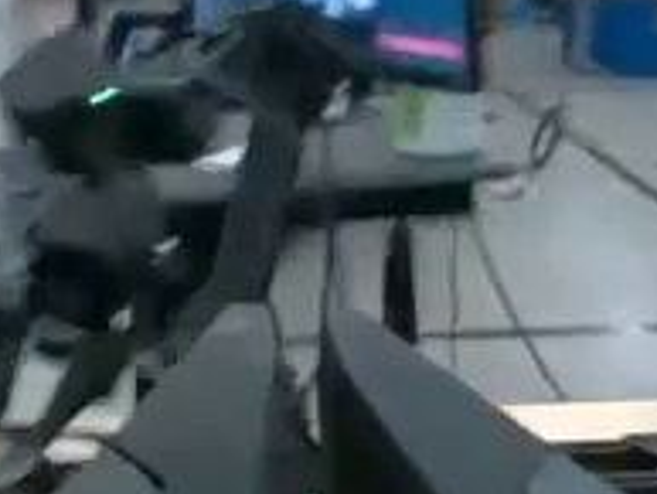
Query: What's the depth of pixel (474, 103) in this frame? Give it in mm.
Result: 1339 mm from the camera.
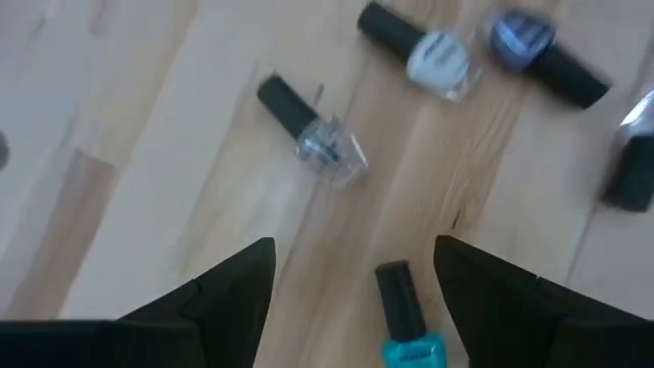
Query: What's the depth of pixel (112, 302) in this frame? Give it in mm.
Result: 167 mm from the camera.
